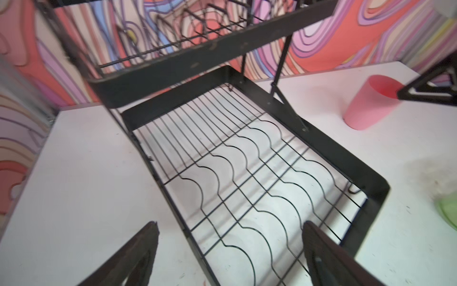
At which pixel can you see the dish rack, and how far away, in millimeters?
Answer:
(x=346, y=161), 287 mm
